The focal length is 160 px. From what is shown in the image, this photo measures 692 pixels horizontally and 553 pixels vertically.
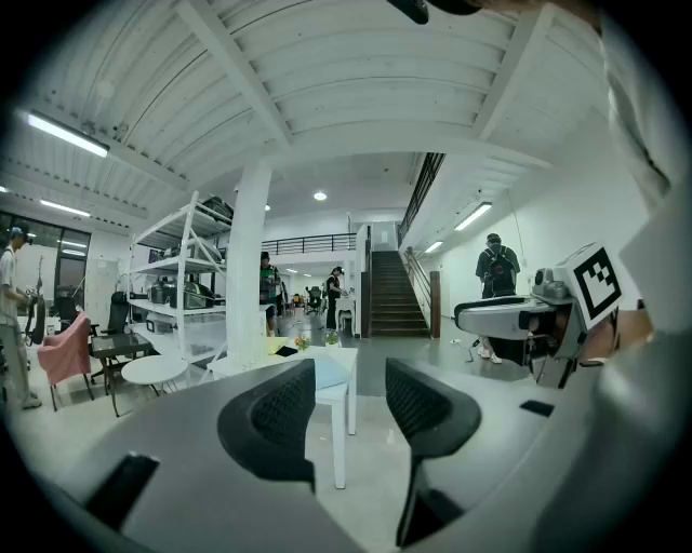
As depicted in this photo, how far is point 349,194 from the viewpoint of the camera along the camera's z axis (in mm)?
7028

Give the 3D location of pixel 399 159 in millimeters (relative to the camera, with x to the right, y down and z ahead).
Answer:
(1912, -4502, 5224)

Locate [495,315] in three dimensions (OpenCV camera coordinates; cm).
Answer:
(14.2, 3.7, 12.5)

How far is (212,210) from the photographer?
118.6 centimetres

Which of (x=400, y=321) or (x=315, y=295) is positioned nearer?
(x=400, y=321)

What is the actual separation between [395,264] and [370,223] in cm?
275.2

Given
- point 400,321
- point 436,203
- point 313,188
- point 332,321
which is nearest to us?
point 436,203

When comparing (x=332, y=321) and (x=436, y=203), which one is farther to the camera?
(x=332, y=321)

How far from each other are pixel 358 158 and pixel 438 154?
3855 millimetres

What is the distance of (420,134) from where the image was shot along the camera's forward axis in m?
1.278

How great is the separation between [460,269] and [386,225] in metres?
4.186

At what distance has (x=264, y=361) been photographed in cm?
87.2

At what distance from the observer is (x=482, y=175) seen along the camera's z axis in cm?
178.7

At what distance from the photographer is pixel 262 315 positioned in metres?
0.897

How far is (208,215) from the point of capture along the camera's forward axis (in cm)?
118.0

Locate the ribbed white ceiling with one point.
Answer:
[357,76]

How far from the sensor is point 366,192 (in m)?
6.903

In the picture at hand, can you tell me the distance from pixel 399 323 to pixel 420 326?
1.435ft
